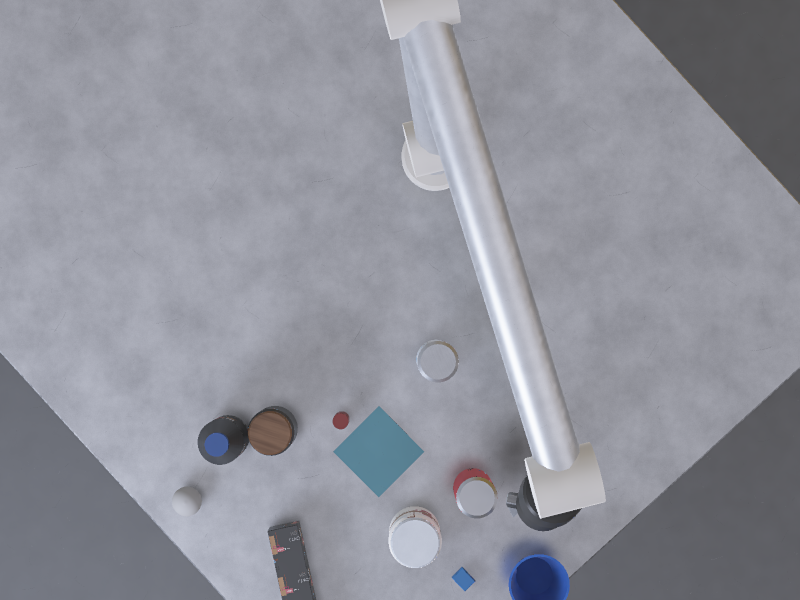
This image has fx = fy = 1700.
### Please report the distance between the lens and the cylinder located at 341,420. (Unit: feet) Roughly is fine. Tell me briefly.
Approximately 7 ft.

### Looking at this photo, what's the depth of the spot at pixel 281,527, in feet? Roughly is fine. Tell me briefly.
Close to 7 ft.

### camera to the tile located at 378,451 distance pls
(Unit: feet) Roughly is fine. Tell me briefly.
Maybe 8 ft.

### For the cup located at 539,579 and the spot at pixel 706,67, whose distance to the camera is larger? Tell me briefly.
The spot at pixel 706,67, it's more distant.

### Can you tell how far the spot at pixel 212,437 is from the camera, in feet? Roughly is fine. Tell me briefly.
Estimated at 7 ft.

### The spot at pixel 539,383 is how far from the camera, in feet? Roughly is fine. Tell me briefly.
Roughly 6 ft from the viewpoint.

